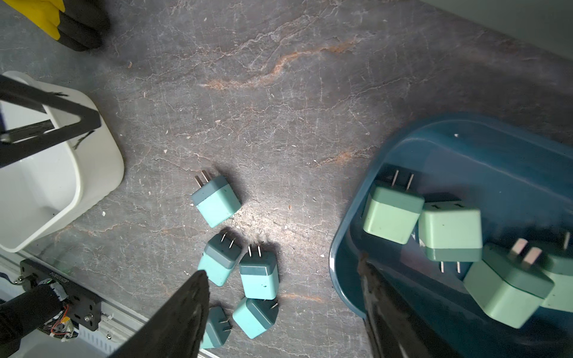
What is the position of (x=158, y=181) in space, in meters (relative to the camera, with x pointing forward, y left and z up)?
(0.281, 0.174, -0.008)

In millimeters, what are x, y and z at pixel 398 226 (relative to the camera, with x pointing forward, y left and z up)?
(183, -106, -44)

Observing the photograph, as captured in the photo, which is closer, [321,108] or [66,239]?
[321,108]

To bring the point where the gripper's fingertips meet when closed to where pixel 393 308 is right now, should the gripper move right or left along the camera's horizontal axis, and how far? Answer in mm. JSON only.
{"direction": "right", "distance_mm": 42}

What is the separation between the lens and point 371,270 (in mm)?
93

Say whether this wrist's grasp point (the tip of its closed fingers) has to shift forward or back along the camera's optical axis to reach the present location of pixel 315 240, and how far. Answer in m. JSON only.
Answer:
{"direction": "forward", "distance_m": 0.142}

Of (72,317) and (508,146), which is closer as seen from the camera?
(508,146)

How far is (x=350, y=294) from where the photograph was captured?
17.2cm

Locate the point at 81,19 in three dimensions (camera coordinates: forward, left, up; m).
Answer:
(0.248, 0.250, 0.181)

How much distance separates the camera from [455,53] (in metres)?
0.177

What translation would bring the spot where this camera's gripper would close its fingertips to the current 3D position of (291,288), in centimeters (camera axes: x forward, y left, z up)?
(16.1, -1.1, -8.3)

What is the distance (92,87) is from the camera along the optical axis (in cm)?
28.4

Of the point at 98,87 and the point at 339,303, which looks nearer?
the point at 339,303

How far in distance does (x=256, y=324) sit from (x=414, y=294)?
0.602 ft

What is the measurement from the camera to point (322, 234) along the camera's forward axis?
0.768ft

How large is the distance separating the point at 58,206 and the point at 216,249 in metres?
0.320

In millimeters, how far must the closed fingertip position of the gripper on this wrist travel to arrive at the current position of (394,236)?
138

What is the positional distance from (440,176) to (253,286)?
0.229 metres

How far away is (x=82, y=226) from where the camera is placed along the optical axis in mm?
338

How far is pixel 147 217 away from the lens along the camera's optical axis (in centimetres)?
29.7

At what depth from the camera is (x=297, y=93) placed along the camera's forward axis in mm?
215

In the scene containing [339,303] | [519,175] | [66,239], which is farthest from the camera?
[66,239]

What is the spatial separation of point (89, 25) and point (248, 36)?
21.3cm

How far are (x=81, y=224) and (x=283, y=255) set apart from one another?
351 mm

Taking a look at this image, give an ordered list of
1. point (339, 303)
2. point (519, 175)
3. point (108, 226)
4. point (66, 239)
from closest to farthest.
point (519, 175) → point (339, 303) → point (108, 226) → point (66, 239)

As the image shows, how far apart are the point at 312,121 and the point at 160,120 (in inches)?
7.87

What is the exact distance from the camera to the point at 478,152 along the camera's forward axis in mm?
180
